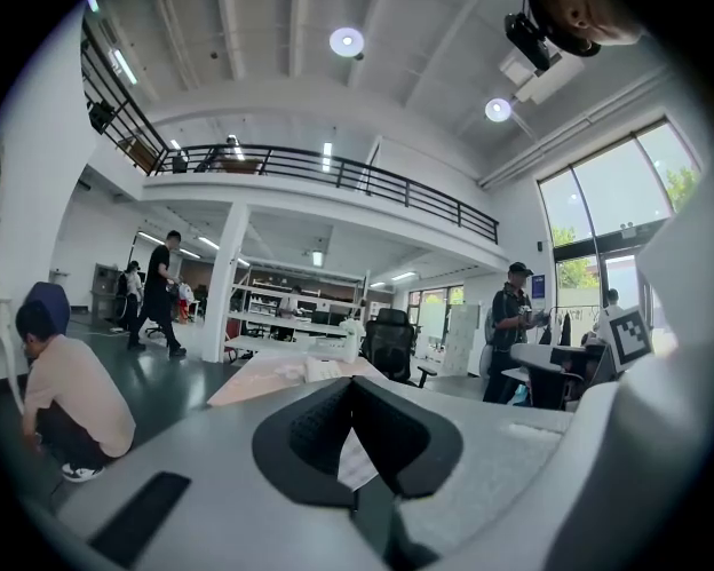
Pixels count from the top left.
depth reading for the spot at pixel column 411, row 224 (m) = 2.70
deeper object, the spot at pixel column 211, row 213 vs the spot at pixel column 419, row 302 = spot at pixel column 419, row 302
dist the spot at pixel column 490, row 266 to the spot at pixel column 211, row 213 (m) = 6.00
